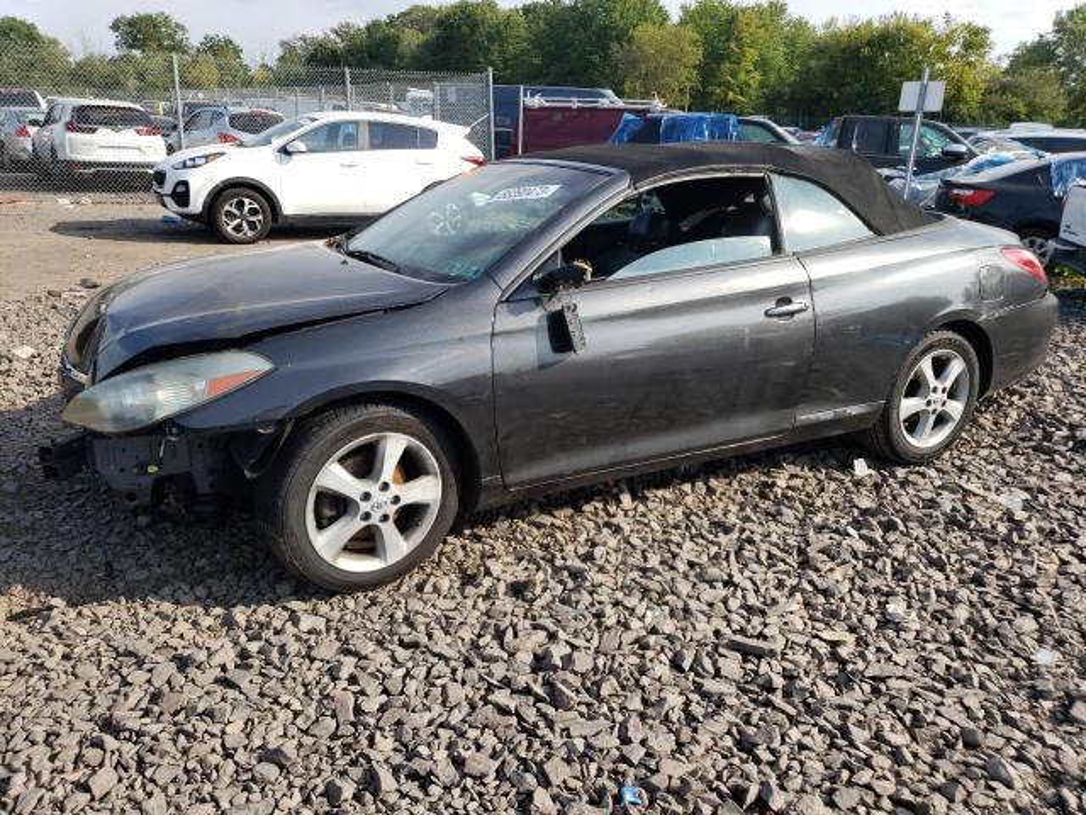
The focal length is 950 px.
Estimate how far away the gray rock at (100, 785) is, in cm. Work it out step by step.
Edges: (90, 794), (116, 771)
Real span ≈ 9.3 cm
Apparent span = √((116 − 90)² + (794 − 771)²) = 35 px
Depth = focal length × real span ÷ apparent span = 950 × 9.3 ÷ 35 = 252.4 cm
